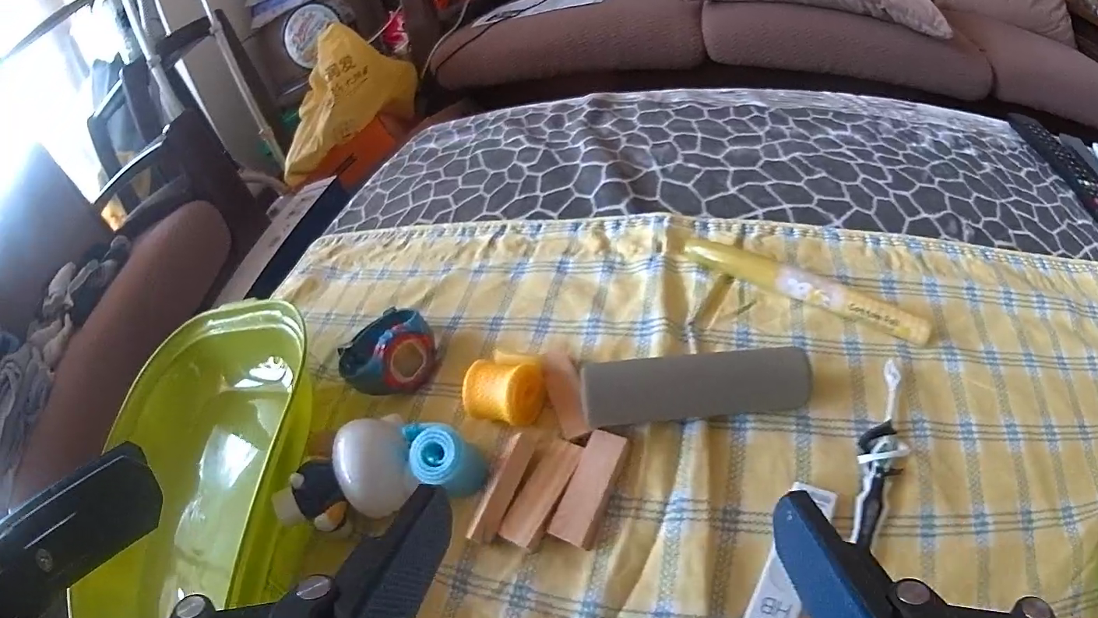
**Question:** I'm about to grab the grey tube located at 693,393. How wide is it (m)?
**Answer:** approximately 0.028 m

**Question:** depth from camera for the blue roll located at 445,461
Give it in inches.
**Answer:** approximately 7.4 in

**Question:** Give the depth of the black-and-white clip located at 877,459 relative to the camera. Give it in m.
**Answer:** approximately 0.181 m

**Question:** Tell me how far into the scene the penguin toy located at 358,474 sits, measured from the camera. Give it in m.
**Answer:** approximately 0.186 m

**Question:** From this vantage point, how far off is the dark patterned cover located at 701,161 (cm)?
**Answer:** approximately 35.1 cm

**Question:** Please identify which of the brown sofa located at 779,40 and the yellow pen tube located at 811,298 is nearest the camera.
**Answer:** the yellow pen tube

